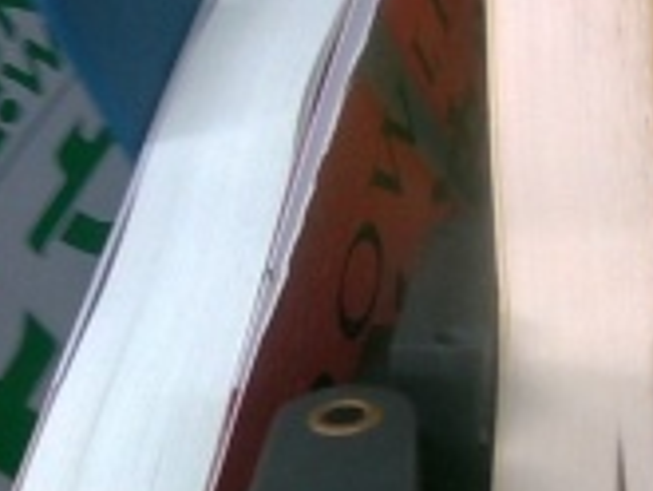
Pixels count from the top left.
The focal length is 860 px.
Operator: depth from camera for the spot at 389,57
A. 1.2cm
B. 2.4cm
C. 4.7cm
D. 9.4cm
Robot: D
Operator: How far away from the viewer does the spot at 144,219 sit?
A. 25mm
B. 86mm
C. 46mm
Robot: B
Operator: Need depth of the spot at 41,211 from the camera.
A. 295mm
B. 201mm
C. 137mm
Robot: C
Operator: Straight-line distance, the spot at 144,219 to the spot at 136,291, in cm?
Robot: 0.8cm
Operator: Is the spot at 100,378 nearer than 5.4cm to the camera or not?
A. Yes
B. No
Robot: B
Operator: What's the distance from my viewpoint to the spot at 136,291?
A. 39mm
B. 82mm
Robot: B
